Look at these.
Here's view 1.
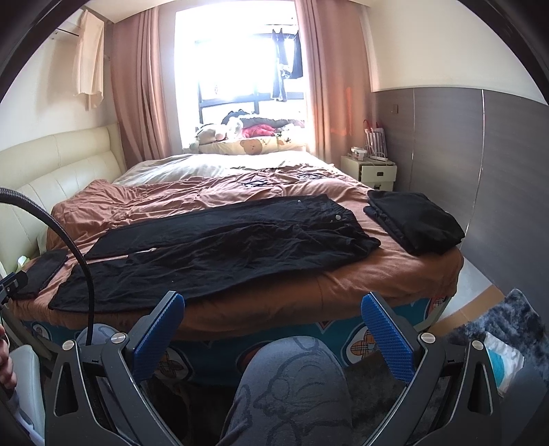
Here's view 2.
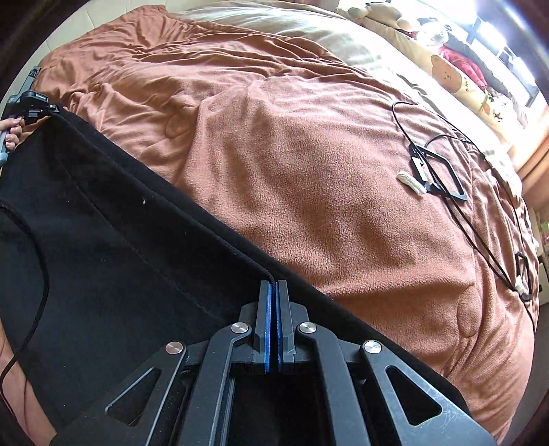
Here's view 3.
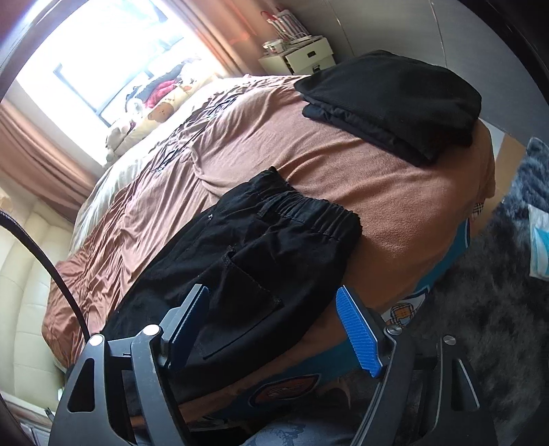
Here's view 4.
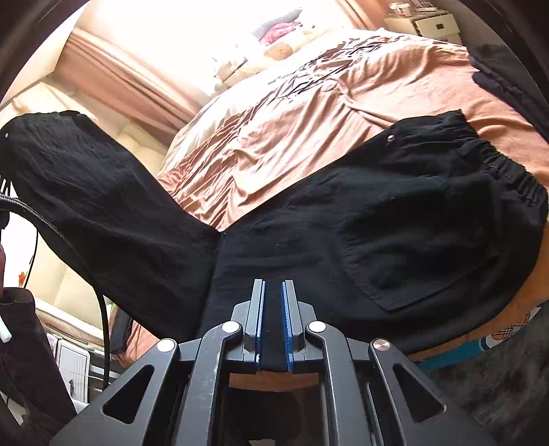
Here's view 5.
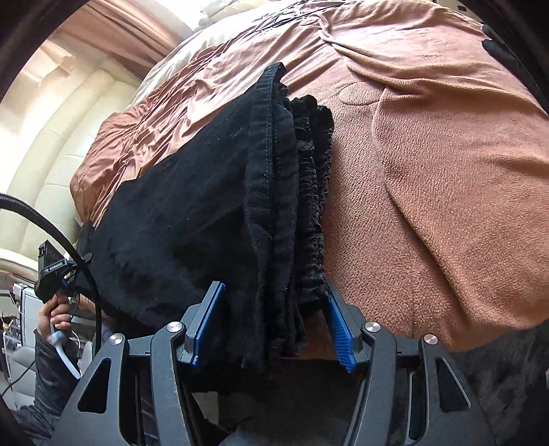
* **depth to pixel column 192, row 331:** 0.07 m.
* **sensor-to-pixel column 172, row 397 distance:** 0.04 m.
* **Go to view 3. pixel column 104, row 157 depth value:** 1.29 m.
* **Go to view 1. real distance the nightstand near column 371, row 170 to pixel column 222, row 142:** 1.32 m.
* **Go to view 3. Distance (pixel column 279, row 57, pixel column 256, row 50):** 0.24 m.
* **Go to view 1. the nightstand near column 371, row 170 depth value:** 1.58 m.
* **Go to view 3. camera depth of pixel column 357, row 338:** 0.08 m.
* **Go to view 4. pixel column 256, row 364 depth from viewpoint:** 0.07 m.
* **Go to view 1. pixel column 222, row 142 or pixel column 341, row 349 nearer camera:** Pixel column 341, row 349.
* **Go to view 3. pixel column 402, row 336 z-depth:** 0.06 m.
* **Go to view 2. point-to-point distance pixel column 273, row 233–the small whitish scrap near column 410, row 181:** 0.13 m.
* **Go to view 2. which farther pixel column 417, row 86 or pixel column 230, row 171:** Pixel column 417, row 86.
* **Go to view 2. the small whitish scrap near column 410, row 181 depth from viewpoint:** 0.16 m.
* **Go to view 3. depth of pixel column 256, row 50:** 1.17 m.
